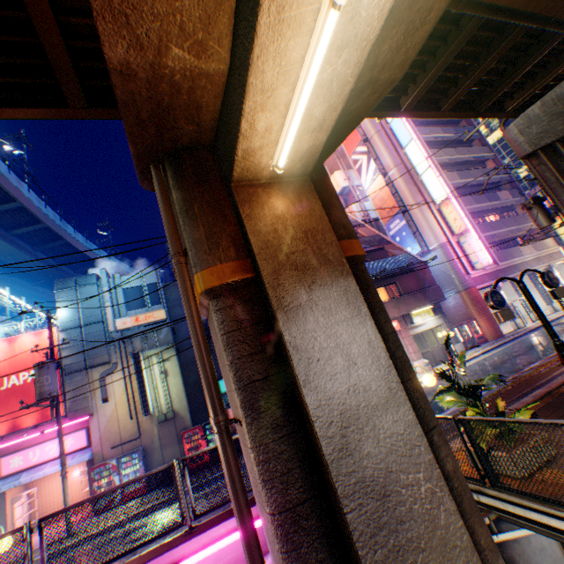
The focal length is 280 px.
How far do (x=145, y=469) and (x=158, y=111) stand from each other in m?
16.9

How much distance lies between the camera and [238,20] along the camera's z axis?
3141 mm

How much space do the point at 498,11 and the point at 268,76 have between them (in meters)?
5.94

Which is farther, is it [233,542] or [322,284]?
[233,542]

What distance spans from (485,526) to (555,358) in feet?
37.6

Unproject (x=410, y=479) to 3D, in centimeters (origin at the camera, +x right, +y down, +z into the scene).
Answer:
(169, 260, 371)

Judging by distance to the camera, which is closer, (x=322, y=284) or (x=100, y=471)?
(x=322, y=284)

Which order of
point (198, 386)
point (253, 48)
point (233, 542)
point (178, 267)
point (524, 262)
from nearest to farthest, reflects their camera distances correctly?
point (253, 48) → point (178, 267) → point (233, 542) → point (198, 386) → point (524, 262)

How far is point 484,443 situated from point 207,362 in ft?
16.1

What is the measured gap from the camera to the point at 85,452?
589 inches

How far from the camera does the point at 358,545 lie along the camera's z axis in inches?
129

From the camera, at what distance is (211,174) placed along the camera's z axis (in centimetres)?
516

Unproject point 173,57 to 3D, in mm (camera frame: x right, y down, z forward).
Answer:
(-1293, -2664, 3350)

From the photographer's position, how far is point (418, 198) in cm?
2683

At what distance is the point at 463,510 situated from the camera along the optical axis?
4121mm

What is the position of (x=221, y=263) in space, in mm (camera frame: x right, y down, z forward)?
(-972, -305, 4543)

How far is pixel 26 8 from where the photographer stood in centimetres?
437

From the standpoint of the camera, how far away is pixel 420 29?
4.05m

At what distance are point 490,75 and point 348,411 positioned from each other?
11.4 m

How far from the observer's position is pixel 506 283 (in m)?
34.8

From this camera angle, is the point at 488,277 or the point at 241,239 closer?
the point at 241,239

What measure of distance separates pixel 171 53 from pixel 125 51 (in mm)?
488

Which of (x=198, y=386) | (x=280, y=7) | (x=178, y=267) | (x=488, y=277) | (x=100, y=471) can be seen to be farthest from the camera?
(x=488, y=277)
